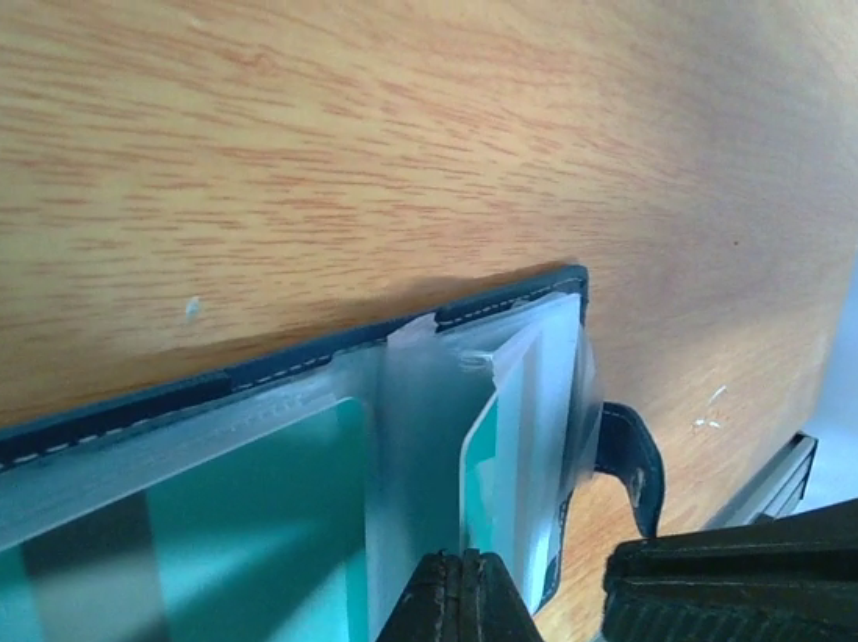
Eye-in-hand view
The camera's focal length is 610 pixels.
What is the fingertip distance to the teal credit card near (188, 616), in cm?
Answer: 3.9
